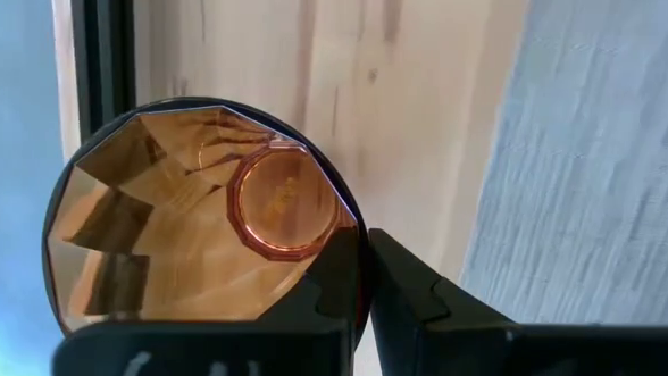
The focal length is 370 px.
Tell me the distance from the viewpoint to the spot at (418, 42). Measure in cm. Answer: 19.6 cm
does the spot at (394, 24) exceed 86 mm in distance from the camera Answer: yes
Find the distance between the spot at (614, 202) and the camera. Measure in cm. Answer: 21.3 cm
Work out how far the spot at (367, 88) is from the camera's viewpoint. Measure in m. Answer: 0.204 m
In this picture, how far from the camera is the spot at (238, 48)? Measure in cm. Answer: 20.1 cm
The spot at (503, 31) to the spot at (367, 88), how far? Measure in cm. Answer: 7.7 cm
